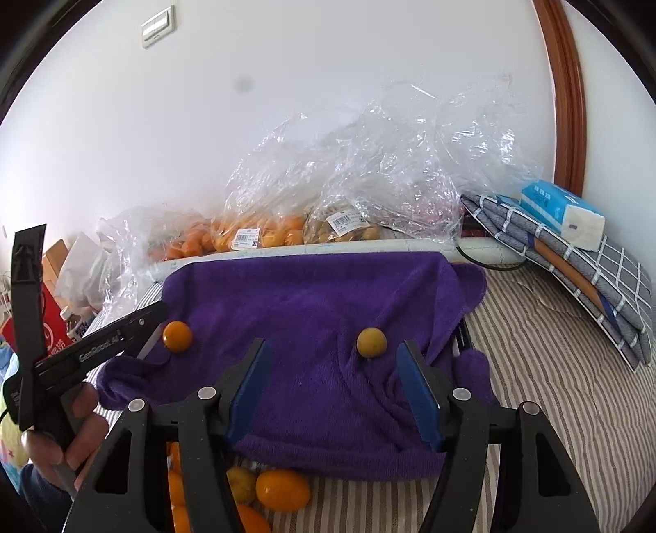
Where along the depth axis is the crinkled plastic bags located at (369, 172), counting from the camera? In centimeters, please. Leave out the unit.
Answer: 33.5
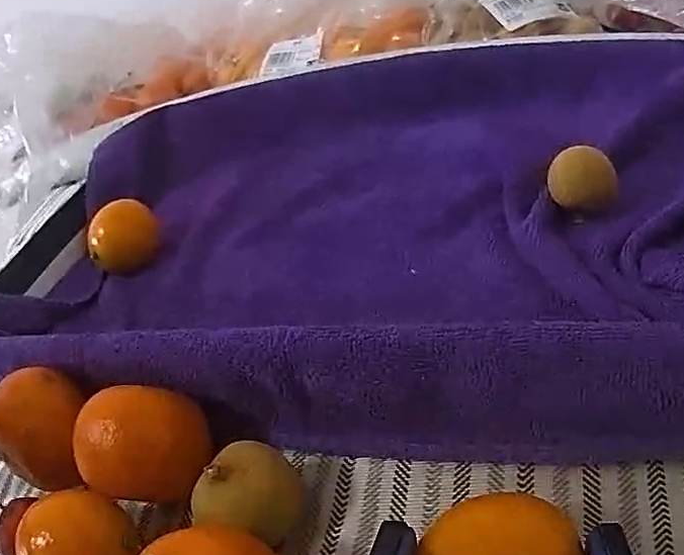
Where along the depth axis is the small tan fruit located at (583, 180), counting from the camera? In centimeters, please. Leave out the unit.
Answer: 19.5
